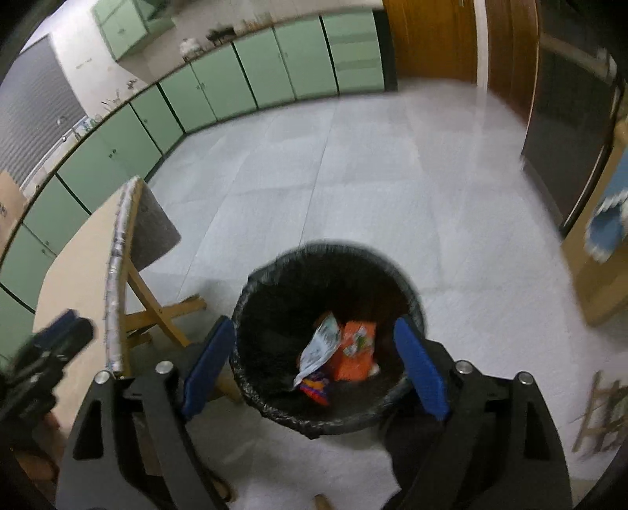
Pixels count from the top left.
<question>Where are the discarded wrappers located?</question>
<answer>Inside the black-lined bin</answer>
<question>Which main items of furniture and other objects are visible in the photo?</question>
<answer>Green cabinets, a bin, a table, wrappers</answer>
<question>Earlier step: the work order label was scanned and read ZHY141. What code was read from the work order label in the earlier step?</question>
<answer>ZHY141</answer>
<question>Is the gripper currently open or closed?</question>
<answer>The gripper is open.</answer>
<question>Can you tell how far the black-lined bin at pixel [327, 334] is from the camera in m? Answer in a sentence.</question>
<answer>Along the camera's viewing axis, the black-lined bin at pixel [327, 334] is 0.506 metres out.</answer>
